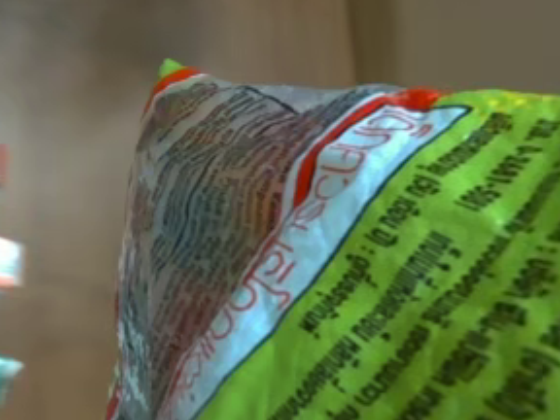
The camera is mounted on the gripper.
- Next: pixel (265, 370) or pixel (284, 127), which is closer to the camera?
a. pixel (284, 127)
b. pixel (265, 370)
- b.
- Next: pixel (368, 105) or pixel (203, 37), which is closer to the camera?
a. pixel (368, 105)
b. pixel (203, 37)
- a.
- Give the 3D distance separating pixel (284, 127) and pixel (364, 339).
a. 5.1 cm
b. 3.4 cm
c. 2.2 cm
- b.
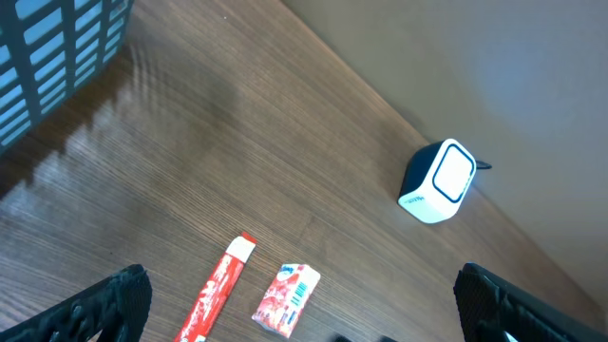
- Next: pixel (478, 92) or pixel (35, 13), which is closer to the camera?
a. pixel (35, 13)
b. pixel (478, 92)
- a.
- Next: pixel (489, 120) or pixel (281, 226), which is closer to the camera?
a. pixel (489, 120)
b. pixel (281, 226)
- b.
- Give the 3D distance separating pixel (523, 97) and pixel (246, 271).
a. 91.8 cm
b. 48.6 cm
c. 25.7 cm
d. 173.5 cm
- b.
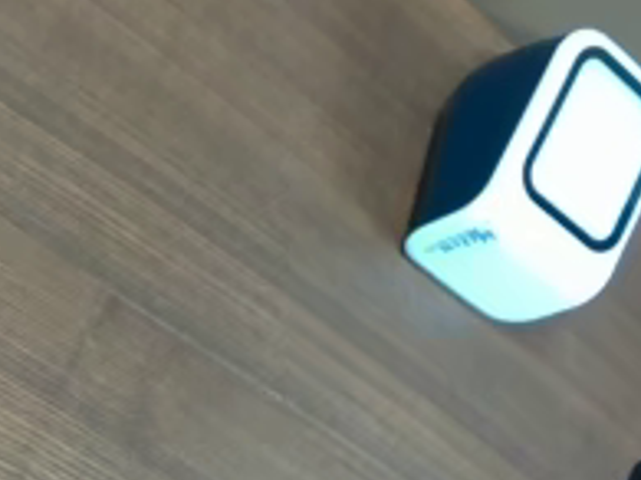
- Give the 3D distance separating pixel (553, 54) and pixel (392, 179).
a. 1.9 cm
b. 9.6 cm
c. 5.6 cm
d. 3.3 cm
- b.
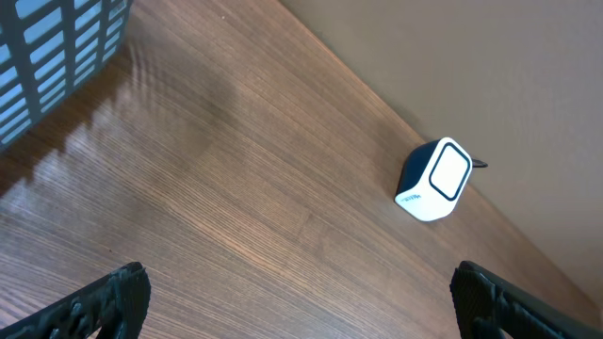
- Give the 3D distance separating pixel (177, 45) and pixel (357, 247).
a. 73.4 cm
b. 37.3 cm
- b.
